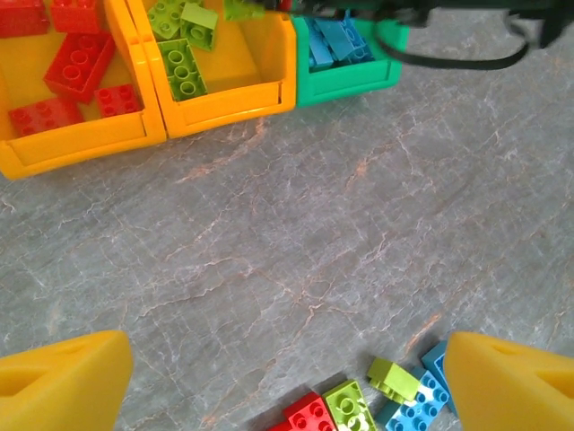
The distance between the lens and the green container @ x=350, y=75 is 33.9 centimeters.
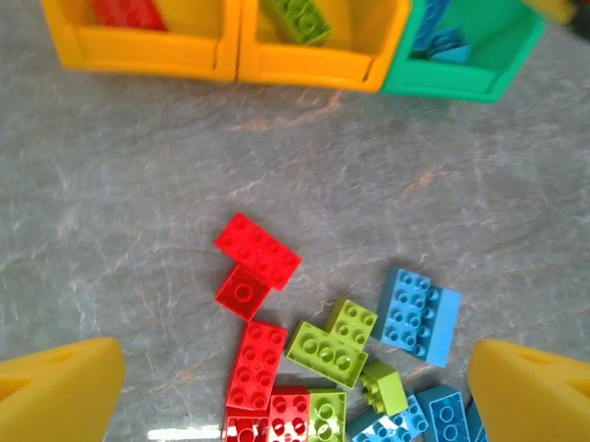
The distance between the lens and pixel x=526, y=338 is 35.8 centimeters.
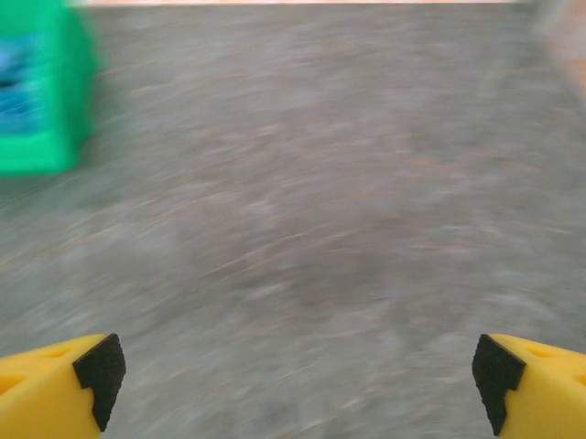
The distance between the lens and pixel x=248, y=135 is 33.3 centimeters.
